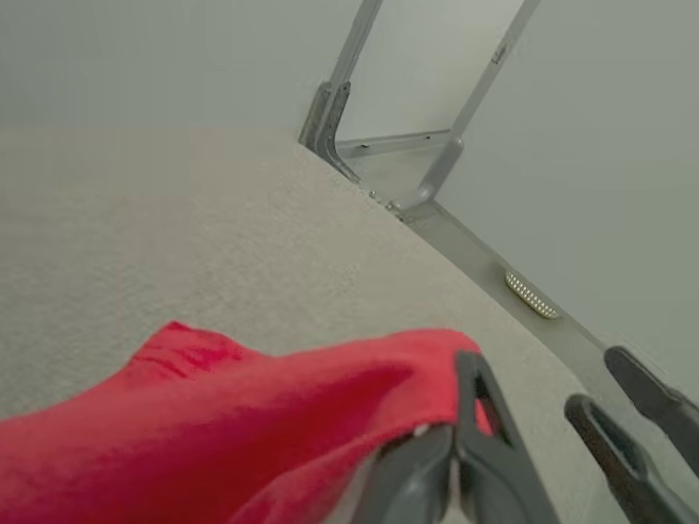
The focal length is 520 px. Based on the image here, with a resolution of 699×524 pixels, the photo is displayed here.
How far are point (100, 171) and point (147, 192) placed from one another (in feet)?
0.108

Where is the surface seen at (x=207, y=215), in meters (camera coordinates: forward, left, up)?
(0.449, 0.108, 0.035)

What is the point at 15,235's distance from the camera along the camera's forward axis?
33.8 cm

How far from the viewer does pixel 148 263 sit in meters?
0.370

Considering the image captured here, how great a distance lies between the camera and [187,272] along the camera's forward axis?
1.243ft

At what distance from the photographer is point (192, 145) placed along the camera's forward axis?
53.5cm

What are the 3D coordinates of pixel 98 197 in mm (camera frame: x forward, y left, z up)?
(404, 167, 41)

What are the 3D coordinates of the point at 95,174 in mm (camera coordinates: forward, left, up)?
(426, 177, 60)

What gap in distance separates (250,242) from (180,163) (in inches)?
4.33

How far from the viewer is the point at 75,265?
33.9cm

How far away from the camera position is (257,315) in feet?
1.212

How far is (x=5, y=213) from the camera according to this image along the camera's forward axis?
0.349 meters

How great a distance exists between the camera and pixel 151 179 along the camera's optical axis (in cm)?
45.3

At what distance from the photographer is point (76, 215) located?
0.377 metres
